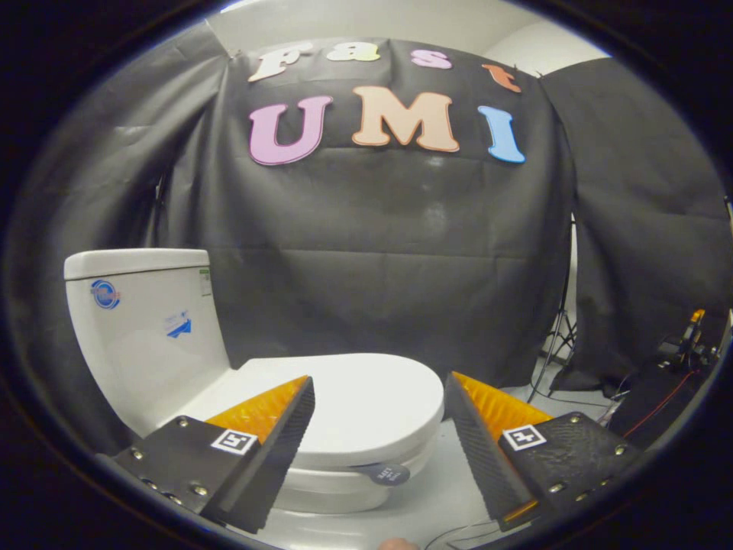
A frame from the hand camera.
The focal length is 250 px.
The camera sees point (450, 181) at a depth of 757 millimetres.
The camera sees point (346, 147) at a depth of 727 millimetres.
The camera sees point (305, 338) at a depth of 772 millimetres.
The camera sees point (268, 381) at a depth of 425 millimetres.
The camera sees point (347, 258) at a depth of 748 millimetres.
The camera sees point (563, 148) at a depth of 686 millimetres.
